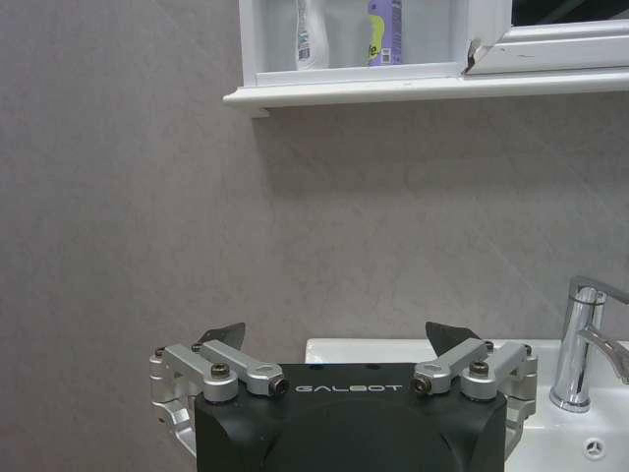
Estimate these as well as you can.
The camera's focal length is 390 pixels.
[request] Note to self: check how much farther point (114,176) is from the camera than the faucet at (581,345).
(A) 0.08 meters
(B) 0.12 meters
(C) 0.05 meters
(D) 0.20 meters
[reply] (B)
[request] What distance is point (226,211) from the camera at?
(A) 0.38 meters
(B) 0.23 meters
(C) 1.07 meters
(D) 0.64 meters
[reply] (D)
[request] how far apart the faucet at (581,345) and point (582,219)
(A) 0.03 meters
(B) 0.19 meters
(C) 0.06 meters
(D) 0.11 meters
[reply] (B)
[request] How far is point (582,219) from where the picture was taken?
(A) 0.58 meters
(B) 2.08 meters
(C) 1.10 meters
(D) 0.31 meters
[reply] (A)
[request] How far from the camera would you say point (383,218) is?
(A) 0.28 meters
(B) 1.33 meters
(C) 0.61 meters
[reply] (C)
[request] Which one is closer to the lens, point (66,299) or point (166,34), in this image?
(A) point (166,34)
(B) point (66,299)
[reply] (A)
